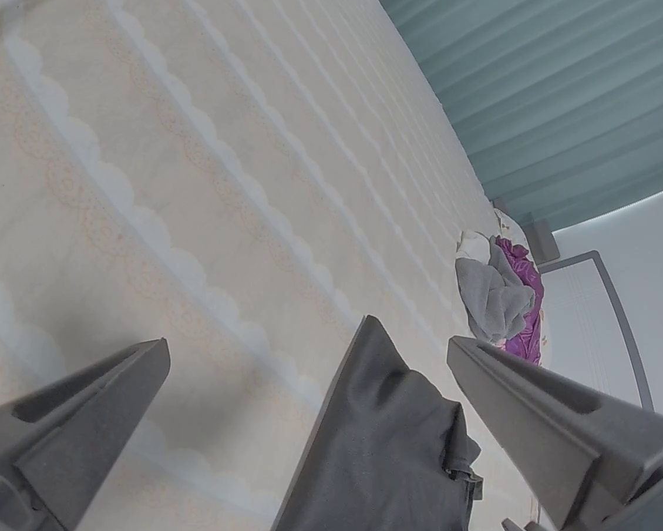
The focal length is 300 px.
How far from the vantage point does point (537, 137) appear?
4.415 feet

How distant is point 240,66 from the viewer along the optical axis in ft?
0.69

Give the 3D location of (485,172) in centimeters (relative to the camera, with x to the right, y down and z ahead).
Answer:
(89.2, -49.4, 158.6)

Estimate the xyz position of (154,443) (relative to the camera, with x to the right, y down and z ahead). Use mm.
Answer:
(-77, 85, 120)

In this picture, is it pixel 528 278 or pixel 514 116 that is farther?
pixel 514 116

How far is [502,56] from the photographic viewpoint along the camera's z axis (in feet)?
3.69

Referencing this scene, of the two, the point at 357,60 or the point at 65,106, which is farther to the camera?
the point at 357,60

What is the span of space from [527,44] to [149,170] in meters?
1.67

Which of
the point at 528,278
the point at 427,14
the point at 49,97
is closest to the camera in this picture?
the point at 49,97

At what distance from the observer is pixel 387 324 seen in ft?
0.99

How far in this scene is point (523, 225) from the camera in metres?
1.75

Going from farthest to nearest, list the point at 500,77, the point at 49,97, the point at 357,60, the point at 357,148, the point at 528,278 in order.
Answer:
the point at 500,77 → the point at 528,278 → the point at 357,60 → the point at 357,148 → the point at 49,97

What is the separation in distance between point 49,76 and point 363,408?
0.945ft

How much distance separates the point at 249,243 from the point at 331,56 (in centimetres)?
32.8

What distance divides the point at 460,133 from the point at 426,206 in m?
1.27

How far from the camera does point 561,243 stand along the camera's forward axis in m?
1.58

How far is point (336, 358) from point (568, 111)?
173.3 cm

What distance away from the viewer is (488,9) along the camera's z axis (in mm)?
997

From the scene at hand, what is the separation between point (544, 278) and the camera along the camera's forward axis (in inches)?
57.64

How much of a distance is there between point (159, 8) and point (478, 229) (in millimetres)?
895

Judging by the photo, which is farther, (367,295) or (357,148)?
(357,148)

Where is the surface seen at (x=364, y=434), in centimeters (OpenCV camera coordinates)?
(2.5, 12.6, 21.9)

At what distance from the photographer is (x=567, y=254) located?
150.3cm
